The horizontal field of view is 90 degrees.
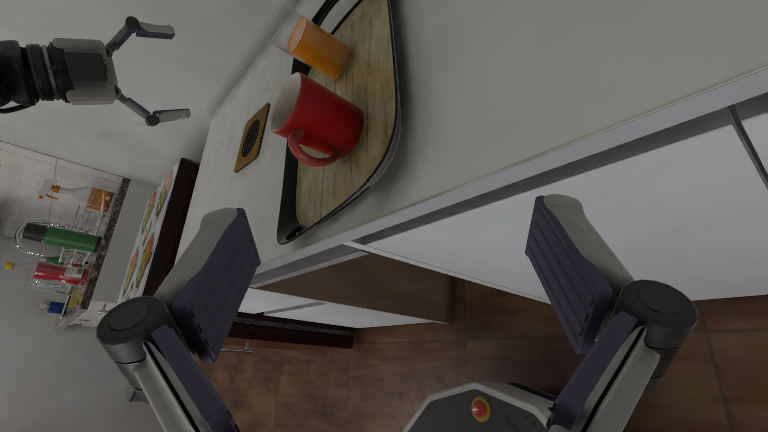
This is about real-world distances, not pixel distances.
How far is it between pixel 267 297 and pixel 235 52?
682 millimetres

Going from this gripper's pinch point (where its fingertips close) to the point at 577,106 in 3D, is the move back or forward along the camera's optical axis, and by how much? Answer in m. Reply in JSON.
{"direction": "forward", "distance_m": 0.144}

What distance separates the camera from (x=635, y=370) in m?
0.081

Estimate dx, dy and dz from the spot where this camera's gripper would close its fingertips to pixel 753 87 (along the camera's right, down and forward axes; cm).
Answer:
(20.4, -7.6, 7.9)

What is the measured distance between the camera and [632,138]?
266 millimetres

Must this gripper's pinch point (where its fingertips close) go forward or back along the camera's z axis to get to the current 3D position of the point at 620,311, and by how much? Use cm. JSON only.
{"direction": "back", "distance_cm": 5.0}

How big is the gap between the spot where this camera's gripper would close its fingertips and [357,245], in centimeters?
40.1

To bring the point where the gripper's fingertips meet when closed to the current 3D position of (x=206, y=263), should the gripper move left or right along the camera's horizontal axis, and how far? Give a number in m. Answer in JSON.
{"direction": "left", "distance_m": 0.051}

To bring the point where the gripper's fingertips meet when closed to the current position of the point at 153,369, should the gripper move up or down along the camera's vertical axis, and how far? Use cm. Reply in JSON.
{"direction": "down", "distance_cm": 3.0}

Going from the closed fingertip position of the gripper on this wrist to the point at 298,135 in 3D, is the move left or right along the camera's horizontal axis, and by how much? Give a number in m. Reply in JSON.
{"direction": "left", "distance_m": 0.103}

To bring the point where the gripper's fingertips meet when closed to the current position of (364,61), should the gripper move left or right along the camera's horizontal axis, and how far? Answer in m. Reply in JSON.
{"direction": "left", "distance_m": 0.030}

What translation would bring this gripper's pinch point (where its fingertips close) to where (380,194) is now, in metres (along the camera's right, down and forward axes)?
(-0.006, -0.029, 0.302)

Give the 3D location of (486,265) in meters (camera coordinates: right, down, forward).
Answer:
(0.157, 0.076, 0.595)

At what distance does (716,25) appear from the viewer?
22.6cm

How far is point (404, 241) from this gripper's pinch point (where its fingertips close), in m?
0.373

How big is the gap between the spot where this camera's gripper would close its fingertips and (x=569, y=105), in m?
0.218

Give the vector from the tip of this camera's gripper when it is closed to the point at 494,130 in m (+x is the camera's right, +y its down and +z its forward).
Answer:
(0.093, -0.078, 0.198)

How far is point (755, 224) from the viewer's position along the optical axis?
400 millimetres

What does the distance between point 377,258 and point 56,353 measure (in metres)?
3.103
